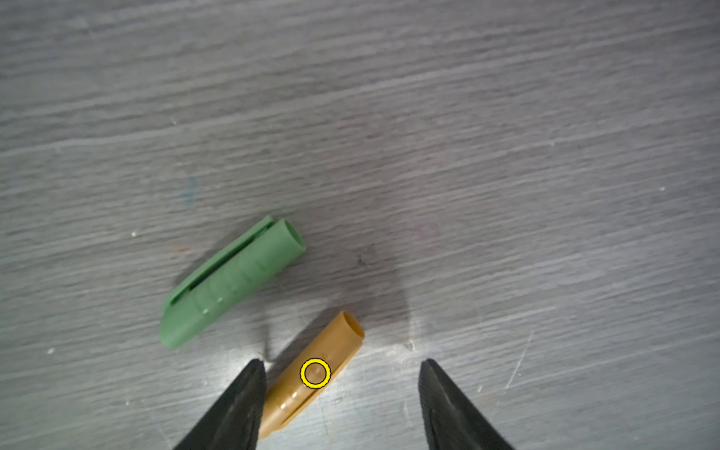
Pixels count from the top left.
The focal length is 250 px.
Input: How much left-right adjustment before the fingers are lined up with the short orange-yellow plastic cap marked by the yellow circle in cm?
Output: left 0.9 centimeters
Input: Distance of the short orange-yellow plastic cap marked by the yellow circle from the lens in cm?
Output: 9.3 centimeters
